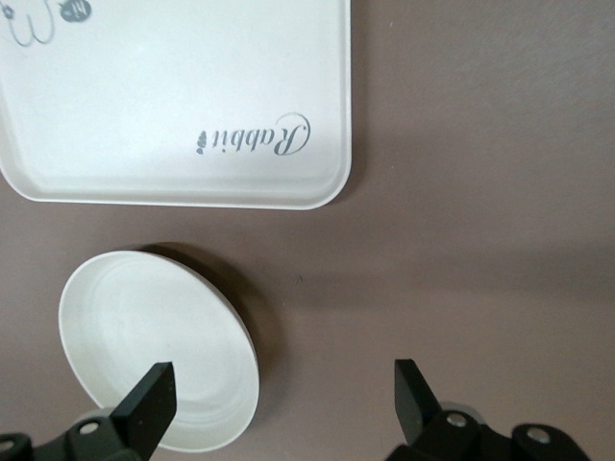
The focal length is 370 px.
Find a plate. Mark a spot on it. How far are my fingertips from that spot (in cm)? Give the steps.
Where the fingertips would meet: at (285, 367), depth ≈ 16.4 cm
Plate: at (135, 309), depth ≈ 33.8 cm
Ahead = object depth − fingertip depth = 33.8 − 16.4 = 17.4 cm
Right of the fingertips ≈ -14.8 cm
Down from the fingertips ≈ 1.1 cm
Straight-line distance = √(ahead² + right² + down²) = √(17.4² + (-14.8)² + 1.1²) = 22.9 cm
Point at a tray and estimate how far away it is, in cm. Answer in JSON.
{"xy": [193, 103], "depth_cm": 26.1}
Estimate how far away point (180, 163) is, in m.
0.278
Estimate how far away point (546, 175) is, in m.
0.215
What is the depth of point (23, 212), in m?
0.345
